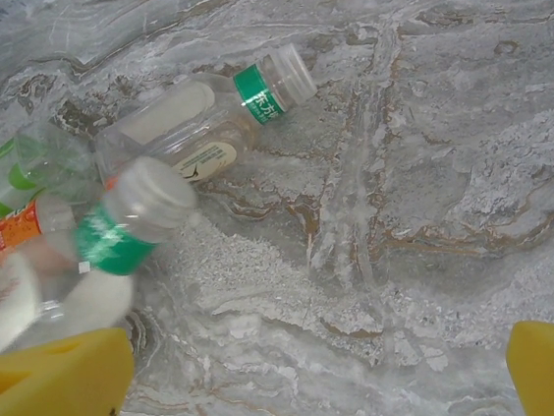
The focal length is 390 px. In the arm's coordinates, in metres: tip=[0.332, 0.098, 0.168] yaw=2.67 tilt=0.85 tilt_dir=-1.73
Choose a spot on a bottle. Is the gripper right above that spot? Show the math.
Bottle: pixel (201, 126)
Going straight down, the gripper lands at: (403, 338)
Offset right in the picture ≈ -0.125 m
Offset up in the picture ≈ 0.147 m
Picture right, in the arm's axes = (cos(yaw), sin(yaw)) = (cos(2.67), sin(2.67)) = (-0.891, 0.454)
Picture up, in the arm's axes = (-sin(yaw), cos(yaw)) = (-0.454, -0.891)
Move = offset right × picture right + offset up × picture up = -0.125 × (-0.891, 0.454) + 0.147 × (-0.454, -0.891) = (0.045, -0.188) m
Goal = tip + move = (0.332, 0.098) + (0.045, -0.188) = (0.377, -0.090) m
Distance to move = √(0.045² + (-0.188)²) = 0.193 m
Lined up (within 0.02 m)? 0.193 ≥ 0.02, so no
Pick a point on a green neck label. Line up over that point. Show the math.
Green neck label: pixel (256, 94)
Going straight down, the gripper lands at: (403, 338)
Offset right in the picture ≈ -0.075 m
Offset up in the picture ≈ 0.155 m
Picture right, in the arm's axes = (cos(yaw), sin(yaw)) = (cos(2.67), sin(2.67)) = (-0.891, 0.454)
Picture up, in the arm's axes = (-sin(yaw), cos(yaw)) = (-0.454, -0.891)
Move = offset right × picture right + offset up × picture up = -0.075 × (-0.891, 0.454) + 0.155 × (-0.454, -0.891) = (-0.004, -0.172) m
Goal = tip + move = (0.332, 0.098) + (-0.004, -0.172) = (0.328, -0.074) m
Distance to move = √((-0.004)² + (-0.172)²) = 0.172 m
Lined up before the move (within 0.02 m)? 0.172 ≥ 0.02, so no
